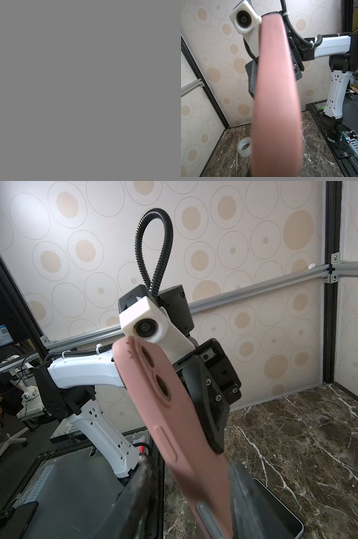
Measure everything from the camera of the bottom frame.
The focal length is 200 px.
Say the move that gets the fingers lined up with the case seen at column 174, row 429.
left: 0.7 centimetres, up: 1.1 centimetres
How far in the gripper's pointing direction does the case seen at column 174, row 429 lie beyond the fingertips?
1.5 centimetres
